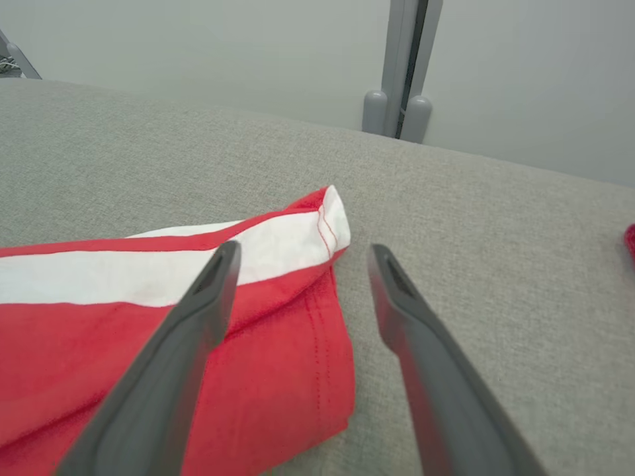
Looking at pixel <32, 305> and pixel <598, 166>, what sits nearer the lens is pixel <32, 305>.
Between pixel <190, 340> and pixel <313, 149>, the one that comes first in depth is pixel <190, 340>.
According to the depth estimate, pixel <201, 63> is 604 mm from the camera.
